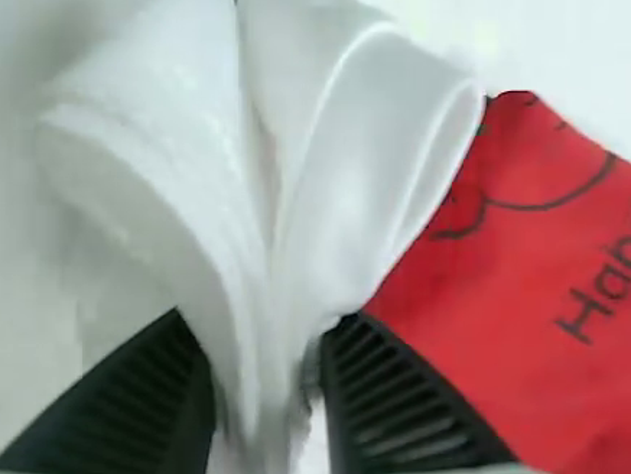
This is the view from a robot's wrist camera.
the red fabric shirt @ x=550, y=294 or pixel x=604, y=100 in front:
The red fabric shirt @ x=550, y=294.
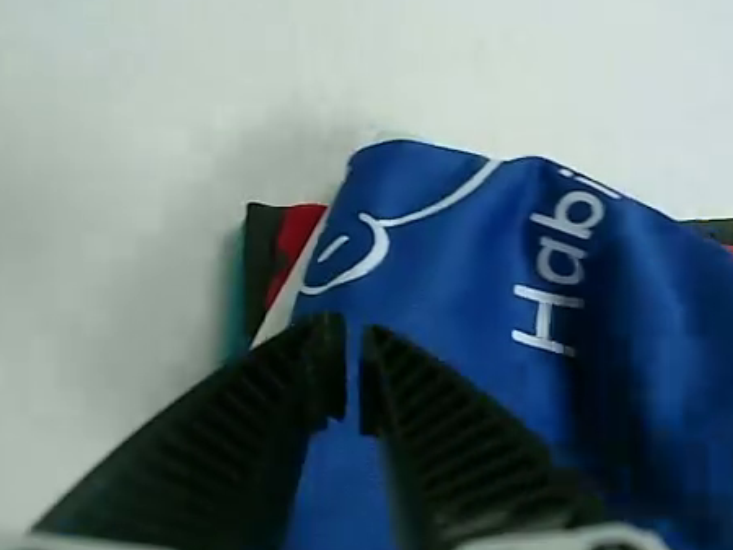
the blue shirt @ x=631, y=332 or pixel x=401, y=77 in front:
The blue shirt @ x=631, y=332.
